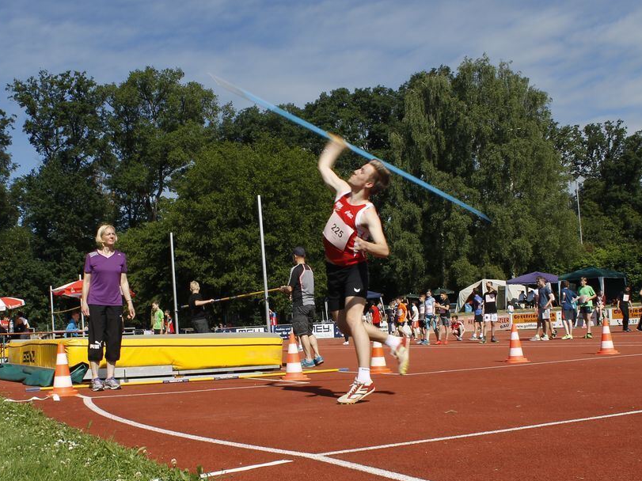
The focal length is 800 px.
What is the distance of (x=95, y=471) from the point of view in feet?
13.4

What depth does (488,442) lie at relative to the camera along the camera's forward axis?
192 inches

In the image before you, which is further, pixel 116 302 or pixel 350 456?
pixel 116 302

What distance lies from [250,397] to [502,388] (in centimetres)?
259

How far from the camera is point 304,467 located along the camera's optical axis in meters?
4.30

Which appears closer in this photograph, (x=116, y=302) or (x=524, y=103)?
(x=116, y=302)

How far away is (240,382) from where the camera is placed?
10.5m

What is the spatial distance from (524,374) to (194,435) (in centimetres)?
528

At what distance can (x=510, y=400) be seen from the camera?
6.98 meters

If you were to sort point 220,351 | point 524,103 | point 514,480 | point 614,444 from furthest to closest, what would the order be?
point 524,103, point 220,351, point 614,444, point 514,480

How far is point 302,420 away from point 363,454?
5.60 feet

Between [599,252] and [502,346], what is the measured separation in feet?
155

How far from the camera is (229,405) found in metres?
7.59

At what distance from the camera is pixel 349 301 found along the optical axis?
7656 mm

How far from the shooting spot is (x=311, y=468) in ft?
14.0

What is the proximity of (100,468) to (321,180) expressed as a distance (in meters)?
50.6

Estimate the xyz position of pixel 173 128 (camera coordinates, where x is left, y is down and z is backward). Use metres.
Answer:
(12.24, -9.31, -66.10)

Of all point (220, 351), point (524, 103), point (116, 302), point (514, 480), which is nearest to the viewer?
point (514, 480)

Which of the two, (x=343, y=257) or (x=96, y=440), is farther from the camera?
(x=343, y=257)

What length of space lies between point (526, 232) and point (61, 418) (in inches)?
1794

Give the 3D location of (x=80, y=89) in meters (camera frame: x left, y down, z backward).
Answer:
(20.70, -12.97, -68.28)

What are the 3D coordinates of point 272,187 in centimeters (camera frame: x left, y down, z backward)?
(319, -353, -5266)

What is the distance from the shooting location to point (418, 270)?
5242 cm
